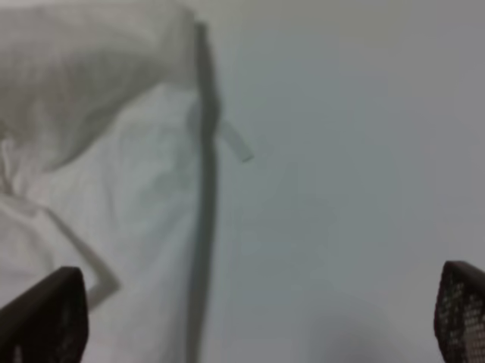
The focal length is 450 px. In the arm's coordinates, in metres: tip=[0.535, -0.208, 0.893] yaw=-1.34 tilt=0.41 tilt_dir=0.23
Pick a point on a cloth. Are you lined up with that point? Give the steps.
Cloth: pixel (83, 152)
Spot straight below the gripper: (247, 240)
Offset right in the picture ≈ -0.097 m
Offset up in the picture ≈ 0.052 m
Picture right, in the arm's axes = (cos(yaw), sin(yaw)) = (cos(-1.34), sin(-1.34)) = (0.229, -0.973)
Picture up, in the arm's axes = (-sin(yaw), cos(yaw)) = (0.973, 0.229)
Move = offset right × picture right + offset up × picture up = -0.097 × (0.229, -0.973) + 0.052 × (0.973, 0.229) = (0.028, 0.106) m
Goal = tip + move = (0.535, -0.208) + (0.028, 0.106) = (0.563, -0.102) m
Distance to move = √(0.028² + 0.106²) = 0.110 m
Lined up (within 0.02 m)? 0.110 ≥ 0.02, so no
